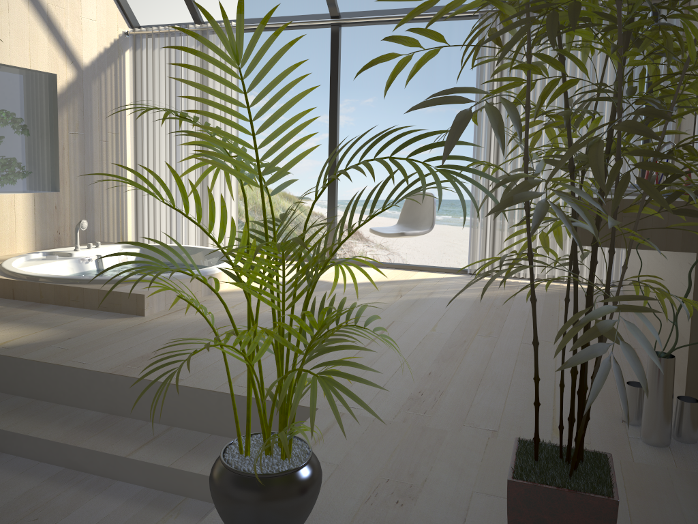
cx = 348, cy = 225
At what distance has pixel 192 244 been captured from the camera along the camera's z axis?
5.70 metres

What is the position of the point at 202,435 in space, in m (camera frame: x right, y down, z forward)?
(-0.56, 0.80, 2.31)

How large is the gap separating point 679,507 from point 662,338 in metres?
1.17

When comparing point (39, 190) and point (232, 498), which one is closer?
point (232, 498)

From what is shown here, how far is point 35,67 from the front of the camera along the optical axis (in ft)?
15.6

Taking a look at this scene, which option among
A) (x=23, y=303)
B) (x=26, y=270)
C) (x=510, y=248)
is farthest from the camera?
(x=510, y=248)

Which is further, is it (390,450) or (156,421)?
(156,421)

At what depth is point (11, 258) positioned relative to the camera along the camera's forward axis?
4.27 m

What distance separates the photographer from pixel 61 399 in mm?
2561

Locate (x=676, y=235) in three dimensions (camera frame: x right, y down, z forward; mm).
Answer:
(1125, 32, 2073)

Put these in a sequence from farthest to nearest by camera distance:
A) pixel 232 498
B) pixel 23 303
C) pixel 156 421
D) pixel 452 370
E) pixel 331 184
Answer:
1. pixel 331 184
2. pixel 23 303
3. pixel 452 370
4. pixel 156 421
5. pixel 232 498

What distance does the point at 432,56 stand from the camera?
1148mm

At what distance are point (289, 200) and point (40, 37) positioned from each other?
1047 cm

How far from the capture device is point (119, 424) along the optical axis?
239 cm

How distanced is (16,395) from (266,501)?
1.89 meters

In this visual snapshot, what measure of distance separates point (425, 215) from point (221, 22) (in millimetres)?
2530

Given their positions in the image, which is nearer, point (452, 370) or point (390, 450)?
point (390, 450)

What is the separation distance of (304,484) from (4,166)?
428 centimetres

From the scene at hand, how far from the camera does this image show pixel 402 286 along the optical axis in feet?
14.4

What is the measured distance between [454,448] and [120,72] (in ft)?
16.4

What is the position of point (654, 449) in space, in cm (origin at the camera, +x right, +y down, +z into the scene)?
(96, 71, 190)

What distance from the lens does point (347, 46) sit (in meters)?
15.0

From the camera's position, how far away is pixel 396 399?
226 cm
